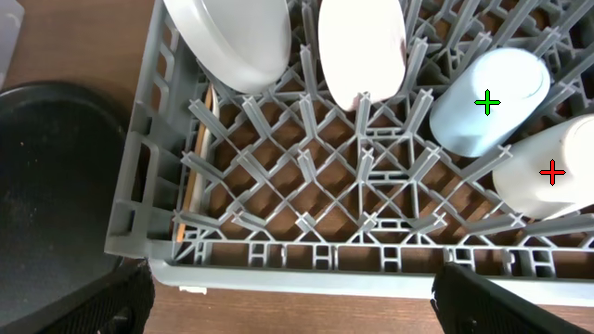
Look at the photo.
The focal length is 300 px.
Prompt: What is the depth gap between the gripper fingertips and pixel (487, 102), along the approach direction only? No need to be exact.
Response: approximately 0.16m

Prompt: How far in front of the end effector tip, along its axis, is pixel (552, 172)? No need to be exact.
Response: approximately 0.13m

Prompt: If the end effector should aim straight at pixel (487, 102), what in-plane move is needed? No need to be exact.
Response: 0.15m to the right; 0.02m up

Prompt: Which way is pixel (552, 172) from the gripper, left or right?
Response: right

